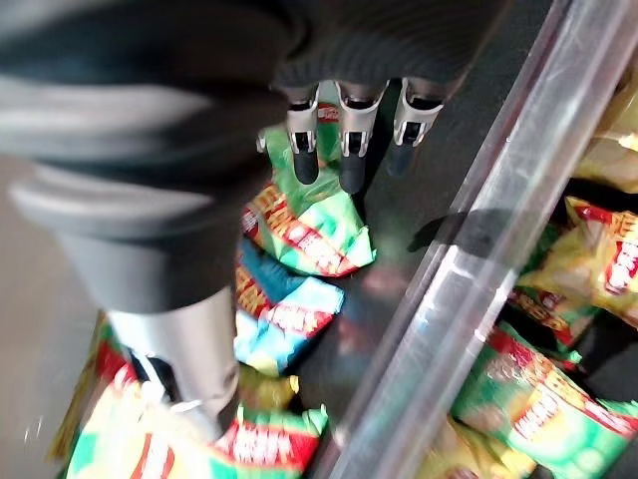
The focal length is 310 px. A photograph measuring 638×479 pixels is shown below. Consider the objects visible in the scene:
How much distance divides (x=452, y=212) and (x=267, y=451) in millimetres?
206

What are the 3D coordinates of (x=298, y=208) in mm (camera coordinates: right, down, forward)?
(-5, -43, 292)

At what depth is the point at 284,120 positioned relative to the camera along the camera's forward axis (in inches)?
2.53

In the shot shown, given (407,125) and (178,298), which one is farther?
(407,125)

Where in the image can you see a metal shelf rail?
[470, 250]

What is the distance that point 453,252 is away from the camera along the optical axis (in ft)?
0.599

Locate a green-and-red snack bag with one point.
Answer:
(308, 230)

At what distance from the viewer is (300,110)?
0.139 m

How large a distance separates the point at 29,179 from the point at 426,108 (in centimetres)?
12.9

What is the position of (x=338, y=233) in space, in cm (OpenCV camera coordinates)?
(3.2, -2.0, 29.1)

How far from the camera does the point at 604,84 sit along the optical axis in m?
0.150

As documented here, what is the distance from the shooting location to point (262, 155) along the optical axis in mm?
64

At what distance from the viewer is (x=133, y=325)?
6.4 centimetres

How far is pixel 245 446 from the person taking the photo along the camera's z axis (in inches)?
8.93

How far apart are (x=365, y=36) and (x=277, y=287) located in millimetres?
259

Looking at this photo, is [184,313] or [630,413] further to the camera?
[630,413]

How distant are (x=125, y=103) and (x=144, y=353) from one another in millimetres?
50

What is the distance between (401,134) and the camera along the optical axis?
0.148m

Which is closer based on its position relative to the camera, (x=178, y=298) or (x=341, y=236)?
(x=178, y=298)
